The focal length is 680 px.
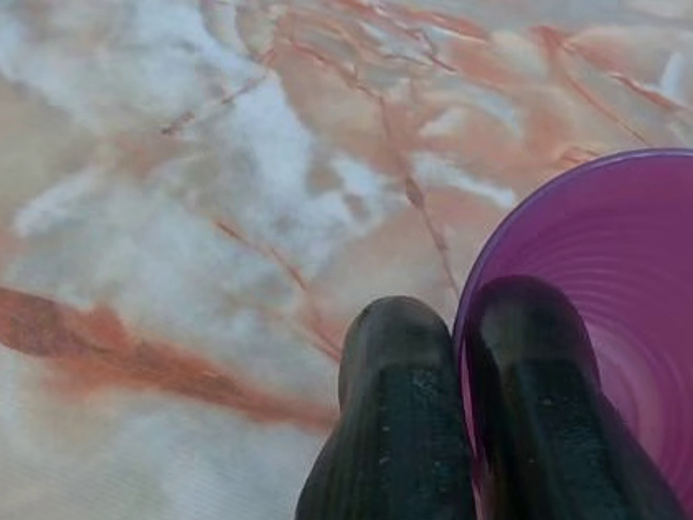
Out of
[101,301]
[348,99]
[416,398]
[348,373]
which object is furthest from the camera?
[348,99]

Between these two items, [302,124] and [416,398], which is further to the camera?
[302,124]

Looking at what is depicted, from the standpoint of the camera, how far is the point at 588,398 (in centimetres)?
6.6

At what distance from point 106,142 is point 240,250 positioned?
0.06 m

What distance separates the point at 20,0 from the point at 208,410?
176 millimetres

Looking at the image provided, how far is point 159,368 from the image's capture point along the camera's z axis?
0.18 m

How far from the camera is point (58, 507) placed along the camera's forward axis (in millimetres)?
159

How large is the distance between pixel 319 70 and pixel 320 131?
3.1 centimetres

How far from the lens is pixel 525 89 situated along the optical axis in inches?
10.05

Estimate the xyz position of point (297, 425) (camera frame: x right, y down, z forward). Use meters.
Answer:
(-0.013, 0.043, 0.174)

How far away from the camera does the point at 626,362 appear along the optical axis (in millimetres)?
147

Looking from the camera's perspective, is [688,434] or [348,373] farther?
[688,434]

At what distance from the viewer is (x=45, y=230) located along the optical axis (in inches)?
7.95

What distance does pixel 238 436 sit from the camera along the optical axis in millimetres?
171

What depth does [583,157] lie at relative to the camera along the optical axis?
23.8 cm

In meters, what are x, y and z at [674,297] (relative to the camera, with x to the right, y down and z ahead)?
(0.068, 0.008, 0.132)

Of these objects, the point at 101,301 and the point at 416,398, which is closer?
the point at 416,398

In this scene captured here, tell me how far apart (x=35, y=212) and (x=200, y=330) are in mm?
63

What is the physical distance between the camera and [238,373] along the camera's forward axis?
181 mm

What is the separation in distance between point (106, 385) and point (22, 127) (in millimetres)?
96

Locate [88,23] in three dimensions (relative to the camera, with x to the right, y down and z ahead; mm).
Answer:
(-92, -85, 253)

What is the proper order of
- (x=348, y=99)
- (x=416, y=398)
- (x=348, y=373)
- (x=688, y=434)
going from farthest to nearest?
1. (x=348, y=99)
2. (x=688, y=434)
3. (x=348, y=373)
4. (x=416, y=398)

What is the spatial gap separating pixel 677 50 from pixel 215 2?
0.19 meters
